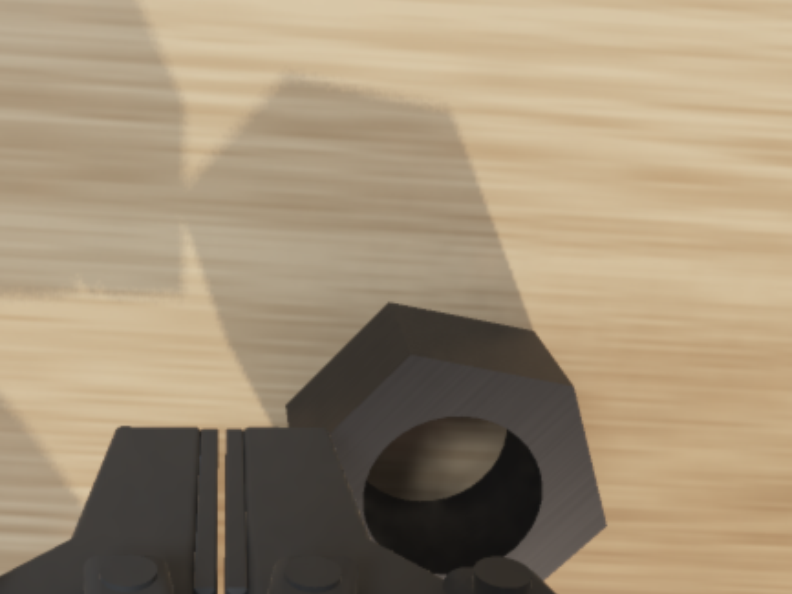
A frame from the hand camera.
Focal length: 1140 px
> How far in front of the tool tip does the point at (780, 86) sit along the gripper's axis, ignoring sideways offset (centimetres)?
2.0 cm
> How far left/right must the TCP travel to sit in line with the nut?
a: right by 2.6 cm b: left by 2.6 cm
a: right by 2.6 cm
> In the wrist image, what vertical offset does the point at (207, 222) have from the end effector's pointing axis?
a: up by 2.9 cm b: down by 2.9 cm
a: up by 2.9 cm
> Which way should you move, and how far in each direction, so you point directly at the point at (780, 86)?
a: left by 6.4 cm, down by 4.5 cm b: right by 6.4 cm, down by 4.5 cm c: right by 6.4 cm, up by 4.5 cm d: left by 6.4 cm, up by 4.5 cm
c: right by 6.4 cm, up by 4.5 cm
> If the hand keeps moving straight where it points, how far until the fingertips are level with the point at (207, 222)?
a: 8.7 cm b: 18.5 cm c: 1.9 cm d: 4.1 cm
c: 1.9 cm
